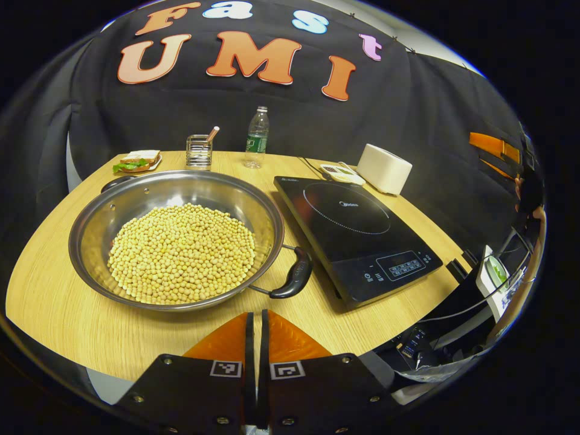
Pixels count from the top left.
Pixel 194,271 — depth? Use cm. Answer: 20.7 cm
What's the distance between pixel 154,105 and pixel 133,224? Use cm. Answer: 70.3 cm
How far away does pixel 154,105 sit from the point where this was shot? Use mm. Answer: 528 mm
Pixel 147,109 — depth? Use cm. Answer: 52.5 cm
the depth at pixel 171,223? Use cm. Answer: 26.0 cm
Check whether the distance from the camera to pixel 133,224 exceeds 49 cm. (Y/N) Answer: N
